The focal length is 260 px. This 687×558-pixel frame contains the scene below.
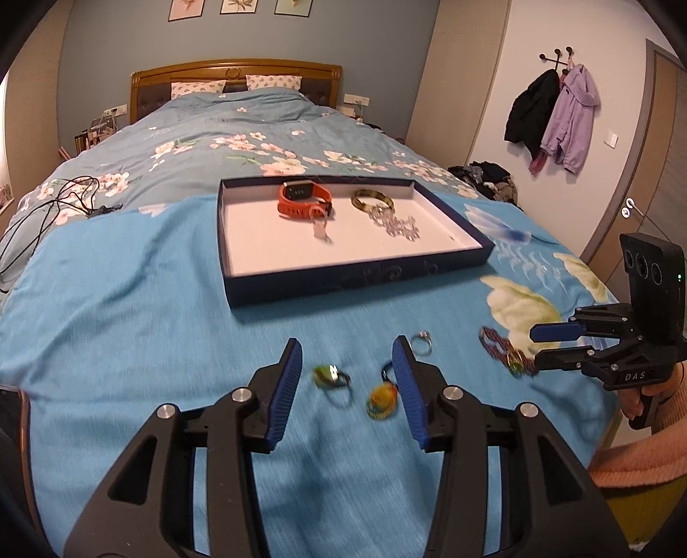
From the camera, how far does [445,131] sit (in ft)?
6.58

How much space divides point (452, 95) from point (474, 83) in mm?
277

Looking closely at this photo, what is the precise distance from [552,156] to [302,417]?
1883 millimetres

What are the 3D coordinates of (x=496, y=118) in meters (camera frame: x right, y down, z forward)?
(1.137, -1.202, 1.501)

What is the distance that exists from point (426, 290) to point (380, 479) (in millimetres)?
177

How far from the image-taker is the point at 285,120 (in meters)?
1.35

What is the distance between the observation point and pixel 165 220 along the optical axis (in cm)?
24.2

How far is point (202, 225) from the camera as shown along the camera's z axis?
0.26 meters

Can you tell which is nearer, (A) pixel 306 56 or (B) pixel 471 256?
(B) pixel 471 256

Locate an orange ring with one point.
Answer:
(381, 397)

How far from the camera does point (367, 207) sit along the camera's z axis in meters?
0.34

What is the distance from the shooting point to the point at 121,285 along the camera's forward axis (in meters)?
0.17

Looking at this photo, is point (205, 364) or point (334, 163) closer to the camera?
point (205, 364)

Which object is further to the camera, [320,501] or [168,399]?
[168,399]

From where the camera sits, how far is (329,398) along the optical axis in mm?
151

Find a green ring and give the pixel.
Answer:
(328, 376)

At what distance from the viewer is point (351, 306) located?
215mm

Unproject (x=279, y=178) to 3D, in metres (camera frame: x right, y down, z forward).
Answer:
(-0.087, -0.128, 0.322)

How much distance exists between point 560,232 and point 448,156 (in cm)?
121.1

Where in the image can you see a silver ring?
(421, 342)
